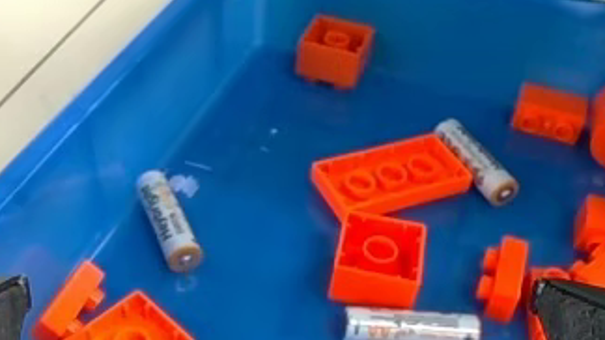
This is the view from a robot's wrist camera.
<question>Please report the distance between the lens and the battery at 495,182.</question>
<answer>11.9 inches.</answer>
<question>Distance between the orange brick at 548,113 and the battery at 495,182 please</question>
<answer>2.4 inches.</answer>
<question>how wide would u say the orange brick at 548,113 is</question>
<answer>1.2 inches.</answer>
